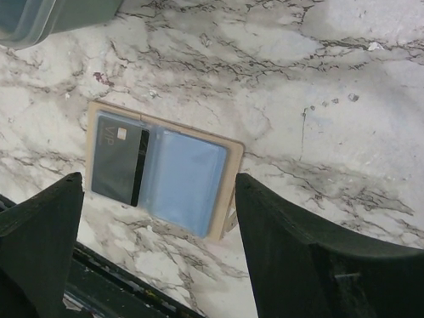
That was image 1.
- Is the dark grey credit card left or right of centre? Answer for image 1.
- left
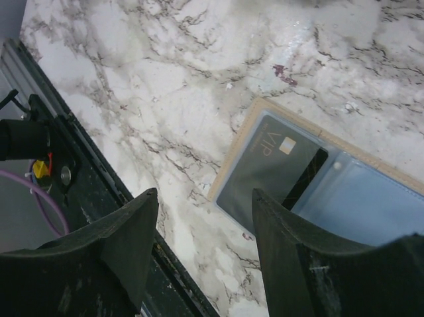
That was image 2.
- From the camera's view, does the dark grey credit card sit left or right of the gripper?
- right
